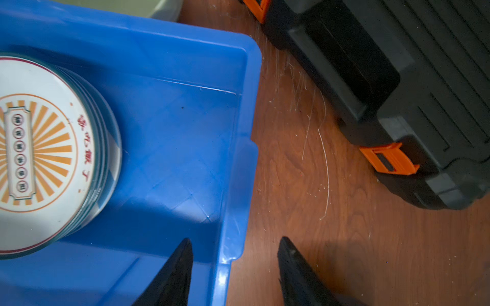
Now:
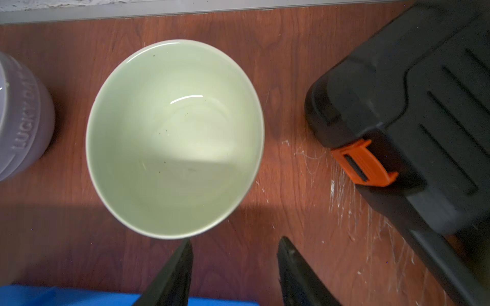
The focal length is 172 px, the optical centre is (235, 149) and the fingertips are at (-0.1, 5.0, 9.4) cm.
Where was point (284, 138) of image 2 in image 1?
[212, 3]
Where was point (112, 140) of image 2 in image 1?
out of view
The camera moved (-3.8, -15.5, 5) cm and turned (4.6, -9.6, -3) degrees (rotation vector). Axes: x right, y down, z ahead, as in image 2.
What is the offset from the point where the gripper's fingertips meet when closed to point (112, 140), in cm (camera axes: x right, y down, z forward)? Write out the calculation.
Match in image 1: out of view, so can't triangulate
Depth: about 17.6 cm
Right of the camera = (x - centre x) * depth / focal length = (112 - 235) * 17.6 / 172 = -12.6 cm
Down from the camera = (y - centre y) * depth / focal length = (140 - 149) * 17.6 / 172 = -0.9 cm
From the fingertips = (right, down, depth) - fingertips = (-12.6, -0.9, 17.6) - (-0.1, 5.0, 9.4) = (-12.5, -5.9, 8.2) cm
Between the fingers? no
